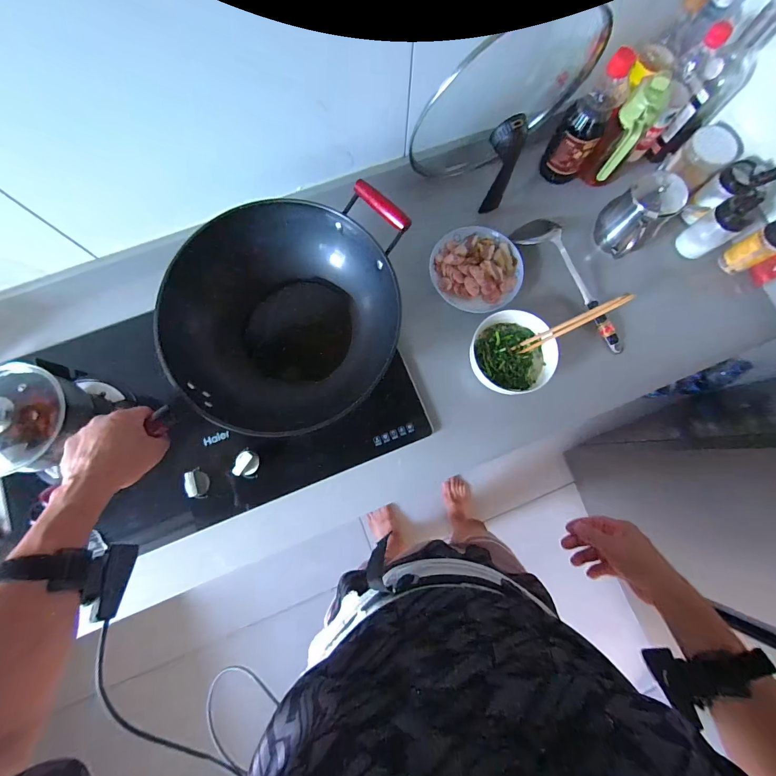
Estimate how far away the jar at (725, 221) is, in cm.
64.6
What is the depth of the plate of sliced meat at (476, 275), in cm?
67.3
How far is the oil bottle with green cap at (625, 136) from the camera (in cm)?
63.5
